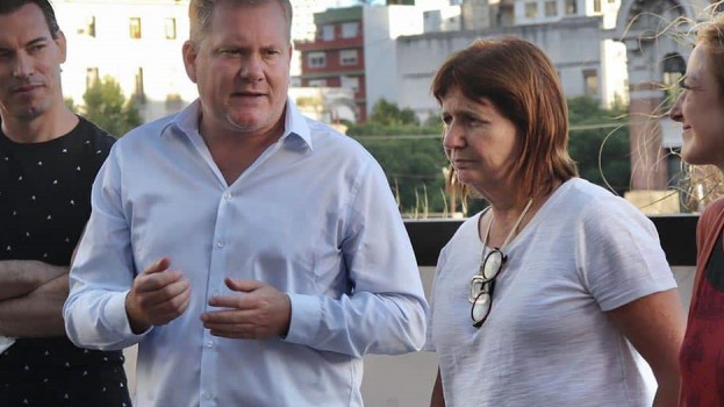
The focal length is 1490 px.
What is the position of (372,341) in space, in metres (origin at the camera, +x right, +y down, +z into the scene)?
(0.02, 0.23, 2.52)

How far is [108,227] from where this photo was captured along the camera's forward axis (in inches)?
105

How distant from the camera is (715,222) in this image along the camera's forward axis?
2.30 meters

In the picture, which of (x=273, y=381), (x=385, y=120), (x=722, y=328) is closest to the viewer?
(x=722, y=328)

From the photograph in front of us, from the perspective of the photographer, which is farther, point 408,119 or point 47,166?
point 408,119

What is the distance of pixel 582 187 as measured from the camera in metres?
2.42

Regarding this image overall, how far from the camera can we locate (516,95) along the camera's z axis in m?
2.44

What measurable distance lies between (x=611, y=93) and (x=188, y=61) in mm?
64877

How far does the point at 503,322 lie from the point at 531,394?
0.12 m

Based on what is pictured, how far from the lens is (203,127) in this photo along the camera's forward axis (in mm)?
2695

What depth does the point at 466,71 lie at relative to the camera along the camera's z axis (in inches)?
97.2

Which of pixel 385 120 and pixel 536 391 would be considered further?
pixel 385 120

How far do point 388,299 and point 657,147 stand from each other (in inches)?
97.6

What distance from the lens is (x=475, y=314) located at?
96.1 inches

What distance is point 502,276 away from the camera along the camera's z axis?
243 cm

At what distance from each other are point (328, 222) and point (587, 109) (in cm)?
6024

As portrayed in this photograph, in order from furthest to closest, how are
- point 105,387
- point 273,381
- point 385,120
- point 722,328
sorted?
point 385,120, point 105,387, point 273,381, point 722,328

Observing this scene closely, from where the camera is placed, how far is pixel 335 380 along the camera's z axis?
2.59 metres

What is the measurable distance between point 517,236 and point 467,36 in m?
72.1

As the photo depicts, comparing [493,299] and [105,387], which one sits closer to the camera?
[493,299]

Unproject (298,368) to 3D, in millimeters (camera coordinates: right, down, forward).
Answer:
(-110, 282, 2555)

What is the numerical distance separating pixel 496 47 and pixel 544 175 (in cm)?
23

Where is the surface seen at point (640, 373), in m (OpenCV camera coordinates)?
(0.45, 0.28, 2.41)
